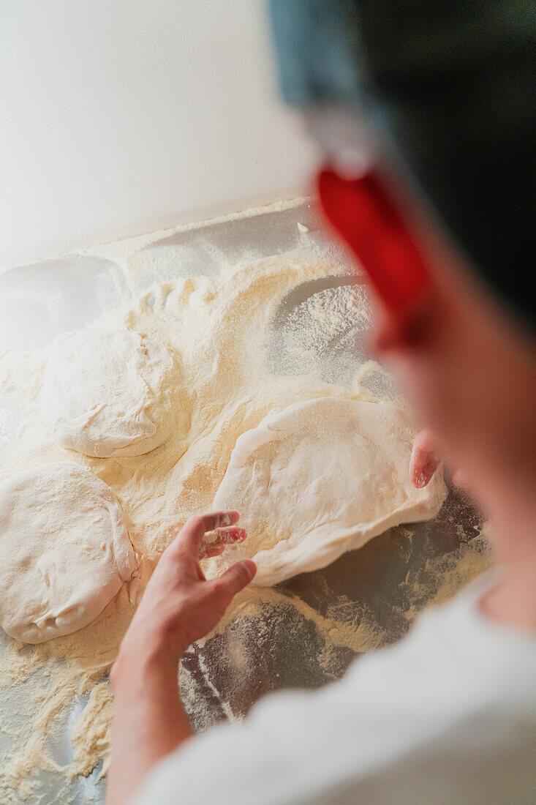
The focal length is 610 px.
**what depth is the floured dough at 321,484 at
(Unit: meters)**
0.609 meters

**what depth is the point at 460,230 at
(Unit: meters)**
0.244 meters

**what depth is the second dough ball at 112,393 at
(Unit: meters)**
0.688 meters

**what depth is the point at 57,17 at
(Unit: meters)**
0.779 meters

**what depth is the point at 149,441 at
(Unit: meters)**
0.667 meters

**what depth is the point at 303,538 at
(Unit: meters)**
0.592 meters

